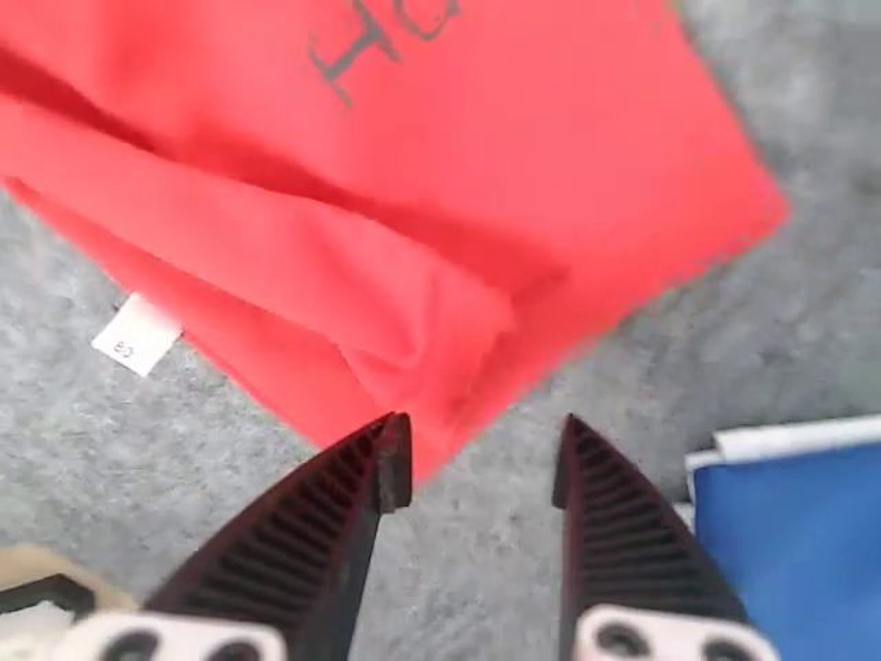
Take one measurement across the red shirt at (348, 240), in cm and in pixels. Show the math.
Actual size: about 17.9 cm
Endpoints: (69, 240), (757, 240)
Size in pixels = 757 - 69 = 688 px
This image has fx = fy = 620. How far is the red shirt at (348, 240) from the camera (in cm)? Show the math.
Depth = focal length * actual size / size in pixels = 620 * 17.9 / 688 = 16.1 cm
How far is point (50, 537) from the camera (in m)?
0.195
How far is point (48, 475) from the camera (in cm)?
18.6
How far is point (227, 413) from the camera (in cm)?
18.1
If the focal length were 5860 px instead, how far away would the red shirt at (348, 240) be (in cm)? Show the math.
Depth = focal length * actual size / size in pixels = 5860 * 17.9 / 688 = 152.5 cm
